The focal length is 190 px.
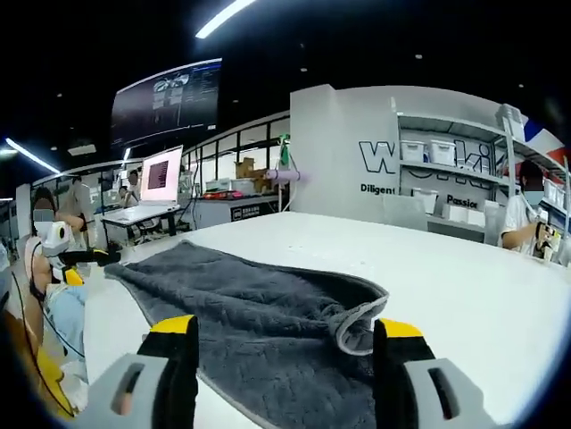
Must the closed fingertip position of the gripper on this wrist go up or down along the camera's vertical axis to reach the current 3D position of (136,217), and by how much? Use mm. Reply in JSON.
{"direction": "up", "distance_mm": 95}

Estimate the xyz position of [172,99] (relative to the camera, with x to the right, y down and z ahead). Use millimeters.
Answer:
(-460, -522, 519)

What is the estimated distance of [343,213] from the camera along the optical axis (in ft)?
8.717

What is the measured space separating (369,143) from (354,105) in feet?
2.039

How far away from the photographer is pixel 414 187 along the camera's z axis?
1993 millimetres

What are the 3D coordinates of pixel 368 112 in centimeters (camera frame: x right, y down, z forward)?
(113.2, -163.5, 208.3)

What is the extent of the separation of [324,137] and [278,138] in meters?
1.486

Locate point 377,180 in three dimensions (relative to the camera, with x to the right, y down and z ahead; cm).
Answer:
(122.9, -65.4, 228.2)

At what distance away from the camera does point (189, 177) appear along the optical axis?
3923 millimetres

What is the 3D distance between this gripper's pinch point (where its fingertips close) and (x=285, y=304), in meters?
0.173

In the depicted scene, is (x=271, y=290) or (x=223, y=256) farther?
(x=223, y=256)

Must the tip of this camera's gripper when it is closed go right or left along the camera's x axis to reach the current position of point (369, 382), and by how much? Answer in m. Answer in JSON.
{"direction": "right", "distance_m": 0.074}

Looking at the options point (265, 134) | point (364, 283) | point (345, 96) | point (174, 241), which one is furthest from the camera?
point (265, 134)

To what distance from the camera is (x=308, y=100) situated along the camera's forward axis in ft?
7.649

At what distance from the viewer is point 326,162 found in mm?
2478

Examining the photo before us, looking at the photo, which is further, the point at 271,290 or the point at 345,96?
the point at 345,96

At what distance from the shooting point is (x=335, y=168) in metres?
2.432

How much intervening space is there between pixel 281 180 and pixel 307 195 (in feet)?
1.713

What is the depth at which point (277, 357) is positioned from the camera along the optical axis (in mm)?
181

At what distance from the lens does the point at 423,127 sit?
1.573 metres

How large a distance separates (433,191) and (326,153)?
4.945 feet

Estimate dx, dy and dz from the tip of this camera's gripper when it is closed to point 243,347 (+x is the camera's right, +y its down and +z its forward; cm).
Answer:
(-6.4, 8.6, 6.2)

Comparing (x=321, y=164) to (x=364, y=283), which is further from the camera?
(x=321, y=164)

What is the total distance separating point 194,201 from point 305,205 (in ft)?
5.607

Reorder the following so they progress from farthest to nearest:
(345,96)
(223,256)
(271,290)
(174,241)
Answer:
(345,96)
(174,241)
(223,256)
(271,290)

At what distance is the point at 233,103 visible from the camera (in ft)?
9.687

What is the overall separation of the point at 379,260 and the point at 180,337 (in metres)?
0.521
